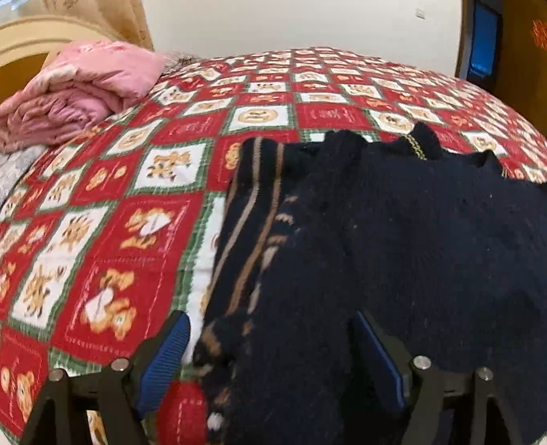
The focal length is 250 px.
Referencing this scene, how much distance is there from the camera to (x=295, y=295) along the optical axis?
10.2 centimetres

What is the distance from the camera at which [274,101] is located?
1.168 ft

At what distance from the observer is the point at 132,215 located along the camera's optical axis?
0.200m

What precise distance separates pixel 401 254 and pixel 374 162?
9.2cm

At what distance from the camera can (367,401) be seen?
0.251 ft

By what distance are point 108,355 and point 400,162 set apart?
0.876ft

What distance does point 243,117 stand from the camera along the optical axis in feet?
1.024

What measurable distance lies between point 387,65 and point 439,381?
1074mm

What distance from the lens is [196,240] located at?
17.5 cm

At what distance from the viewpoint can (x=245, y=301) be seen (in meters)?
0.120

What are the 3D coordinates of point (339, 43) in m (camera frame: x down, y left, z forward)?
(-1.379, -0.504, 1.472)

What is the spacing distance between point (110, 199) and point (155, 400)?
0.226 metres

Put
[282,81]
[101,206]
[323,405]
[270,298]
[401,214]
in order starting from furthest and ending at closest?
[282,81]
[101,206]
[401,214]
[270,298]
[323,405]

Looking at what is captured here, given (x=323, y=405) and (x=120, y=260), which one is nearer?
(x=323, y=405)

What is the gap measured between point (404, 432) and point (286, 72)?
68.3cm

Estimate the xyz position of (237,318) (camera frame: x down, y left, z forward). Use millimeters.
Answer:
(41, 15, 99)

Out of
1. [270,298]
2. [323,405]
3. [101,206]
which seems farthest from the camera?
[101,206]

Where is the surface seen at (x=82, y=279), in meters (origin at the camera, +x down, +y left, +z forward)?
(0.041, 0.151, 0.149)

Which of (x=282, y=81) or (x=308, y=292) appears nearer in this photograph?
(x=308, y=292)

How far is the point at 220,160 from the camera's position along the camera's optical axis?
24.7 centimetres

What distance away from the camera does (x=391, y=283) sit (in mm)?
116

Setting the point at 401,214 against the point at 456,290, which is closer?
the point at 456,290

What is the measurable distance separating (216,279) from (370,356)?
0.092 metres
